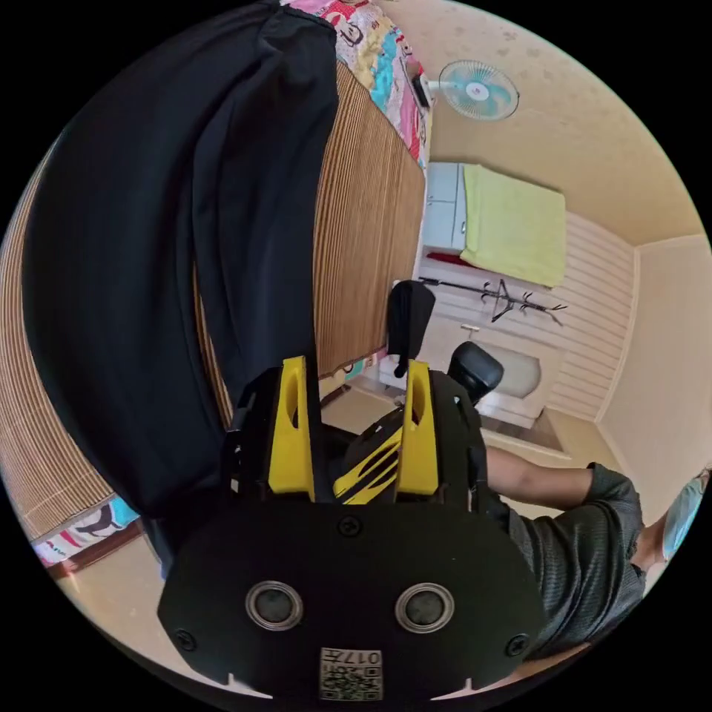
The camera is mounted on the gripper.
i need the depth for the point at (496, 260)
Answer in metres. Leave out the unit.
1.57

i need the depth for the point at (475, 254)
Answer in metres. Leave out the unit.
1.61

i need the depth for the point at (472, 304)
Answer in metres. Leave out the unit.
2.11

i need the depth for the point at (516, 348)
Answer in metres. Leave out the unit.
1.99

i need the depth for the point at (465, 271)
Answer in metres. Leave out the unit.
2.01

